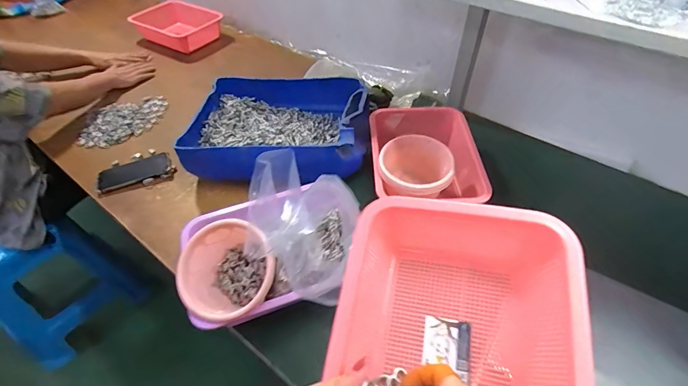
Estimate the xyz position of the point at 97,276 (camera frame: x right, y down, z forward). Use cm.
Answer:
(-91.4, 30.9, 133.1)

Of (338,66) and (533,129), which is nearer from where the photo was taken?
(533,129)

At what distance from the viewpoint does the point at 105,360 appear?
1.24 metres

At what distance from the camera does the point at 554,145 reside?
99.1 cm

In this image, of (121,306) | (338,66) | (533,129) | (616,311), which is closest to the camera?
(616,311)

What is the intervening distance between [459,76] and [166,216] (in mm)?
792

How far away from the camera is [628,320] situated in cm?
50.9

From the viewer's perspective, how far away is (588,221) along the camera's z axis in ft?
3.38

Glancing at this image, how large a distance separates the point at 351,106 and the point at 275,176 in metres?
0.26

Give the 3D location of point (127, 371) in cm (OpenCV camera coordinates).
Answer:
(-75.1, 61.9, 124.5)

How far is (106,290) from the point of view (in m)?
1.33

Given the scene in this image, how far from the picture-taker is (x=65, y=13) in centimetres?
130.9

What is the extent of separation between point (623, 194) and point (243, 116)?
40.34 inches

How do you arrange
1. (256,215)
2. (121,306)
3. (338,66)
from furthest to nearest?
1. (121,306)
2. (338,66)
3. (256,215)

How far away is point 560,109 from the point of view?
3.037 ft

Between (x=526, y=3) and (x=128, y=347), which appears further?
(x=128, y=347)

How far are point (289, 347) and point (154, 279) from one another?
92.3 cm

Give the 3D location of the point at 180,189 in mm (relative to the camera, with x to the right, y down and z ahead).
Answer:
(-374, -9, 822)

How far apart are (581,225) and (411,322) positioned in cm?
93.0

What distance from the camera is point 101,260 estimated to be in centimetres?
133.8

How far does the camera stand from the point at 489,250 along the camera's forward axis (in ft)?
1.22

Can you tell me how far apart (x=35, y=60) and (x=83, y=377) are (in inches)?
40.41

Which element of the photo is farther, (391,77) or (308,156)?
(391,77)
